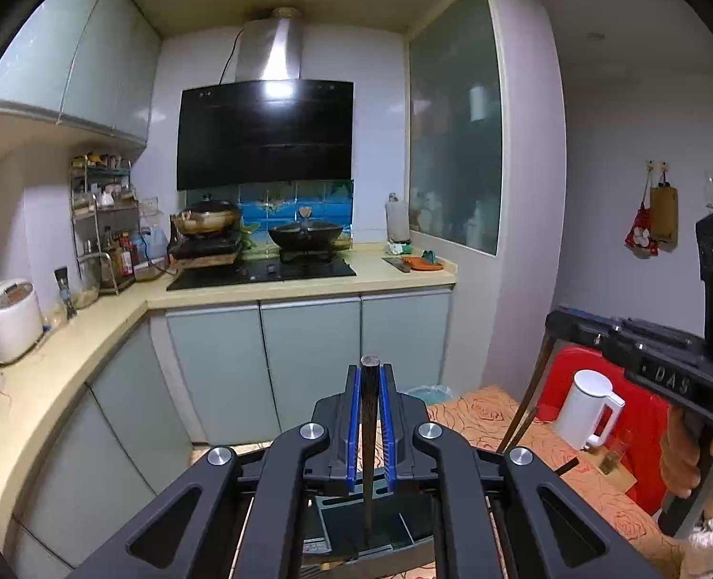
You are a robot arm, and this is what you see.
How far is point (531, 235) located from point (232, 289) (centimeters)? Use a full sentence. As the crow flies, point (531, 235) to point (232, 289) is 103.1 cm.
depth of point (232, 289)
Answer in centimeters. Use a full sentence. From the lens, point (232, 289) is about 95.5 cm away.
What's the camera's distance to point (405, 331) (centimeters)? Use a full sentence. From the viewpoint of this photo, point (405, 331) is 115.3 cm away.
From the camera, how far is point (312, 246) (centimeters)? Use a full sentence. The z-distance from the camera to point (312, 246) is 116.2 cm.
Which one's nearer, point (531, 235) or point (182, 274)? Use a full sentence. Of point (531, 235) and point (182, 274), the shallower in depth is point (531, 235).
How far does the camera sit from point (402, 195) (centimeters)? Use a full sentence. The estimated depth of point (402, 195) from the camera is 154.7 cm.
I want to know how far point (578, 318) is from the camera. Answer in centimeters. Use a full sentence. The distance from the camera to point (578, 318) is 13.8 cm.
How far is it from point (182, 274) over to point (312, 246) (centimeters)? Use a full sentence. A straight line from point (182, 274) to point (312, 246) would be 60.7 cm long.
